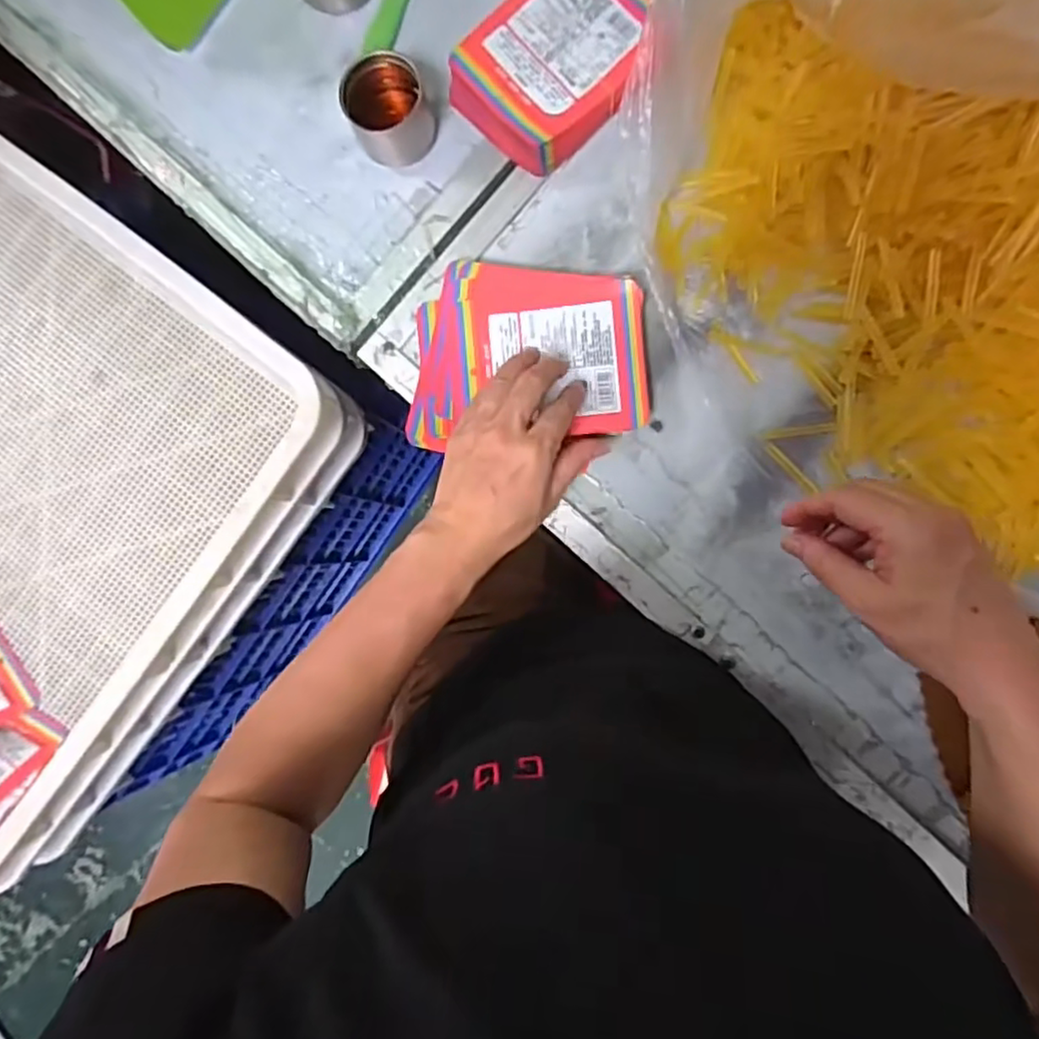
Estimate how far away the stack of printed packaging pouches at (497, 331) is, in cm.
49.8
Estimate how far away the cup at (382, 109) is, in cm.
50.3
